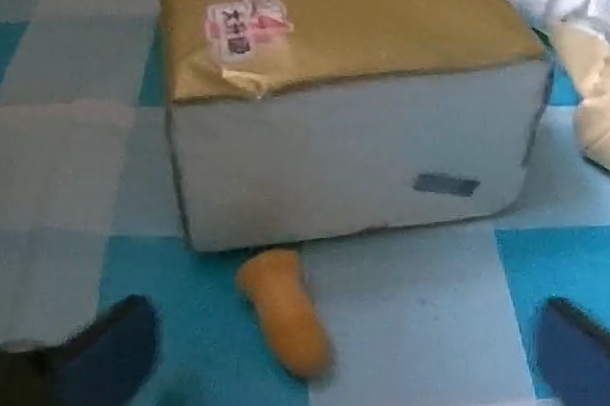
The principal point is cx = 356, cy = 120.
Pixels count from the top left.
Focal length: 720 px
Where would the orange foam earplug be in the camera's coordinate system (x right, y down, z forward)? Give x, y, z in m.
(-0.015, 0.041, 0.163)
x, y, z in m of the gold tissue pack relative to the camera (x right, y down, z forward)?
(-0.005, -0.021, 0.163)
